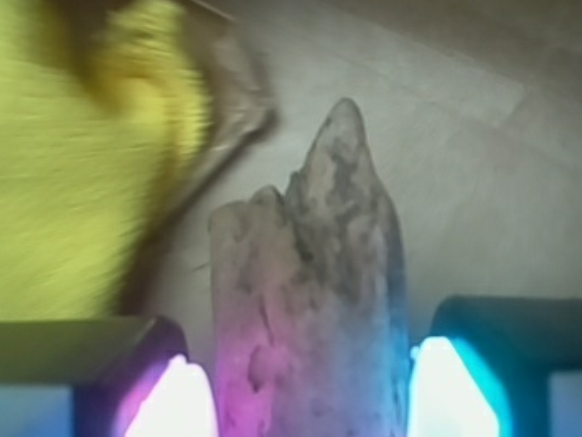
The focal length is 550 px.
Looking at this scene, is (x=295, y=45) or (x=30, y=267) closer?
(x=30, y=267)

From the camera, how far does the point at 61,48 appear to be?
9.1 centimetres

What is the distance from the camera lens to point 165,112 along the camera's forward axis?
0.347 ft

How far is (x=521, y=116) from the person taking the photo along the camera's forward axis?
0.118 metres

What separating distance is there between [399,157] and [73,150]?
0.070 metres

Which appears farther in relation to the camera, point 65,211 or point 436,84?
point 436,84

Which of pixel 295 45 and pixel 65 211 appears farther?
pixel 295 45

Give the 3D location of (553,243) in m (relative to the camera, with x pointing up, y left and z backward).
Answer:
(-0.006, -0.057, -0.118)

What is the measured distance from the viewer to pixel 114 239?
106 mm

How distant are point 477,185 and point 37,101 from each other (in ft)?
0.299

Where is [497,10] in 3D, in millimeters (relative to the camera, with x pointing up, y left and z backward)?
(43, -44, -110)

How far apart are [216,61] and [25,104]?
0.039 m

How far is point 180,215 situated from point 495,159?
0.075m

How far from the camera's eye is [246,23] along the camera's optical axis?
130mm

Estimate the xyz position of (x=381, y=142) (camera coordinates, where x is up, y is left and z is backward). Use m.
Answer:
(0.017, -0.021, -0.125)

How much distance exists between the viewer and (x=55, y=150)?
0.303 ft

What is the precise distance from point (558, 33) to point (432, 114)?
1.21 inches

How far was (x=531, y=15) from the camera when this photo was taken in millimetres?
107

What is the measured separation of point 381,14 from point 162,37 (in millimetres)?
53

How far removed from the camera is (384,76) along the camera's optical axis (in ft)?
0.408

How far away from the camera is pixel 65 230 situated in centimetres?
10.1
